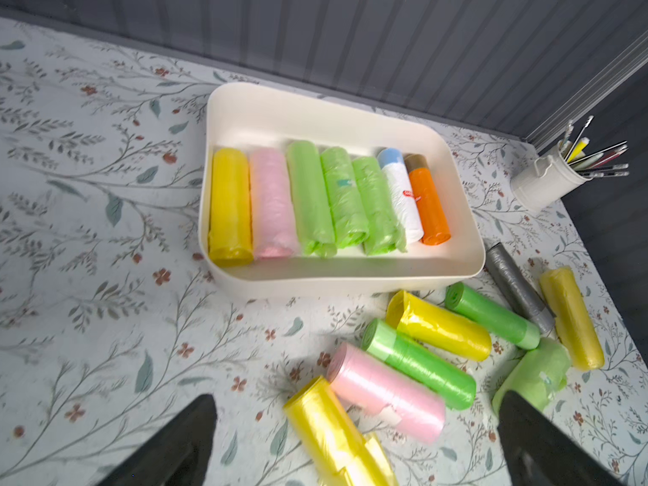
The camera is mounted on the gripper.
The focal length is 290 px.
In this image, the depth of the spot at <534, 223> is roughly 0.570 m.
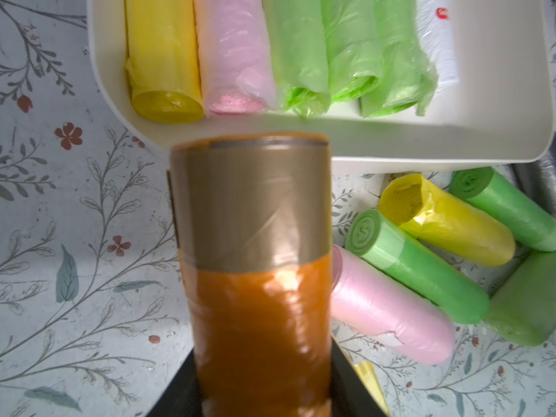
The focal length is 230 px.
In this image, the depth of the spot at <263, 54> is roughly 0.157 m.
